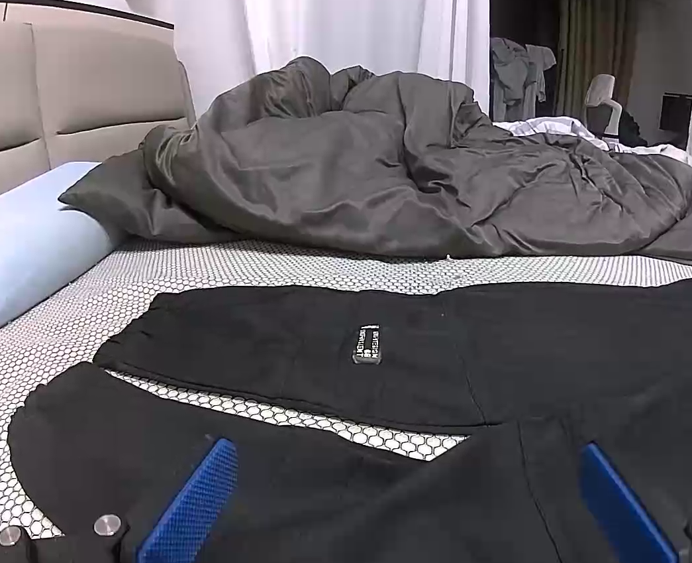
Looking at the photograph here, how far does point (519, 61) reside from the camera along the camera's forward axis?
9.143 ft

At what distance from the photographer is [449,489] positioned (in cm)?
20.2

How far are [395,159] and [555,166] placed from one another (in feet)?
1.07

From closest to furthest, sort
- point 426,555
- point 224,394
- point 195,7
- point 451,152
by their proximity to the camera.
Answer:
point 426,555
point 224,394
point 451,152
point 195,7

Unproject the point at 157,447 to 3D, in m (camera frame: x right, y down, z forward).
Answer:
(-0.128, 0.104, 0.233)

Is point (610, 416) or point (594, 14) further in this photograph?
point (594, 14)

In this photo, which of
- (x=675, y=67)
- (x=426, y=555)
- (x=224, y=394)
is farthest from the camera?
(x=675, y=67)

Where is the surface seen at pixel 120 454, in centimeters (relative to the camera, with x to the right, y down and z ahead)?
(-15.1, 10.5, 22.0)

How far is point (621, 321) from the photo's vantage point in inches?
15.21

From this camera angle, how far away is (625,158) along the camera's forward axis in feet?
2.59

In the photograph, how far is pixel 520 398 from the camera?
0.29m

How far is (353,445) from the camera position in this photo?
24.6cm

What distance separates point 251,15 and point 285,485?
211.1 centimetres

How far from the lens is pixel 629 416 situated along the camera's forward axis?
0.802 ft

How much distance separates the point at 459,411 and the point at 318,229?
0.43 meters

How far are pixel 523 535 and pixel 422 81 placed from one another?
38.50 inches

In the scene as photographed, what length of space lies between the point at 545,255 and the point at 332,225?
1.165 ft

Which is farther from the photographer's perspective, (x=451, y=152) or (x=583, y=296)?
(x=451, y=152)

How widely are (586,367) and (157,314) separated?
45.6 centimetres

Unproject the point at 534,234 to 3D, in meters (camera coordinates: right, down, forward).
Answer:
(0.309, -0.084, 0.626)

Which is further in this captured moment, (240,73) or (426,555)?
(240,73)

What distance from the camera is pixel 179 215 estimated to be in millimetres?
705

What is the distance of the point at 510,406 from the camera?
27.7cm
